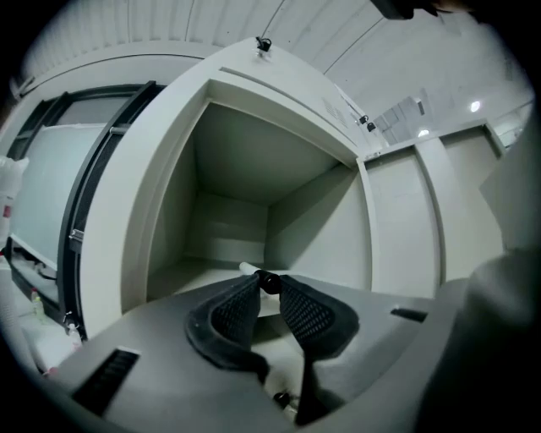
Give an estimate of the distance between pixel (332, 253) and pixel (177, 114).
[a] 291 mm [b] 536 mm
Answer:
a
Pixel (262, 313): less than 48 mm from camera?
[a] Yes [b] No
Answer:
b
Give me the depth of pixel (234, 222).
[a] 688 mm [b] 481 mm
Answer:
b
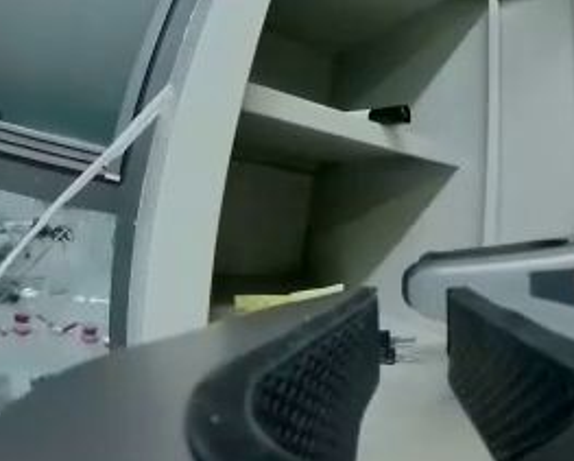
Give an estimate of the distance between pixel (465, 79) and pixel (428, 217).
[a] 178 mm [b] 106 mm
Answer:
a
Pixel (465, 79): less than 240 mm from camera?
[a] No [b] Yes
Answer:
a
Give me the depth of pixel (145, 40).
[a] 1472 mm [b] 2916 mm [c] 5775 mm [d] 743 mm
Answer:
d
